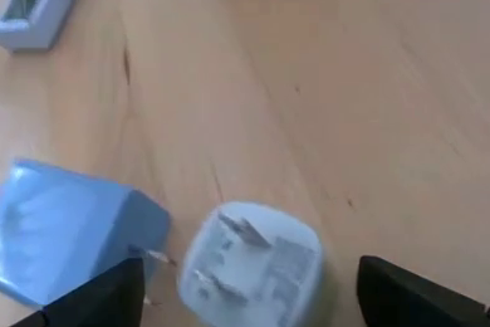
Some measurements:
<question>If the photo were cut along a vertical line running between the white plug adapter and the pale blue block at column 69, row 220, which piece would hold the white plug adapter, the right or left one? Return JSON.</question>
<answer>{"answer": "right"}</answer>
<question>Because of the pale blue block at column 69, row 220, which side of the frame is the safe lane, right or left? Return JSON.</question>
<answer>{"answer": "right"}</answer>
<question>Suppose the photo is turned upside down. Does the pale blue block at column 69, row 220 end up nearer the top than the white plug adapter? Return JSON.</question>
<answer>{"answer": "no"}</answer>
<question>With pixel rows counted downward from the top edge, which has the larger row number, the pale blue block at column 69, row 220 or the white plug adapter? Return JSON.</question>
<answer>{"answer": "the white plug adapter"}</answer>
